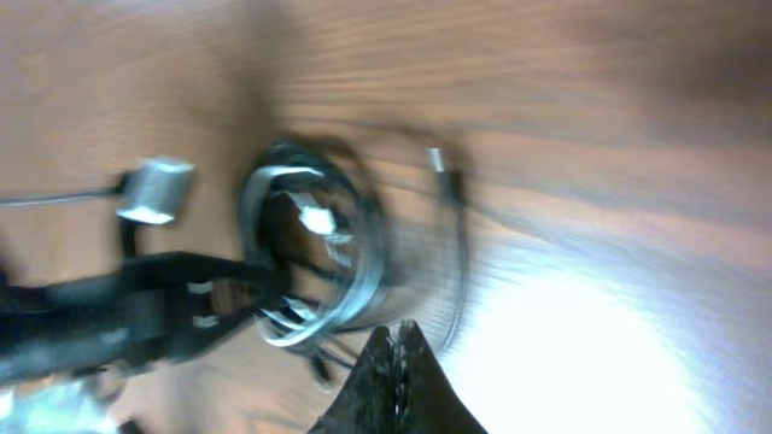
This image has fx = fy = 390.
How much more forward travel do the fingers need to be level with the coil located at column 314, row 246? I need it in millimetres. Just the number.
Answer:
173
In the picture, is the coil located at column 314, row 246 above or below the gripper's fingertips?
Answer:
above
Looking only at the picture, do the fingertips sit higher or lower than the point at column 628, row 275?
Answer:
lower
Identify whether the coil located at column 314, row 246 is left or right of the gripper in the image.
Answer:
left
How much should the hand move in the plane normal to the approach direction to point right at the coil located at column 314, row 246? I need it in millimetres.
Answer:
left by 50; down by 65
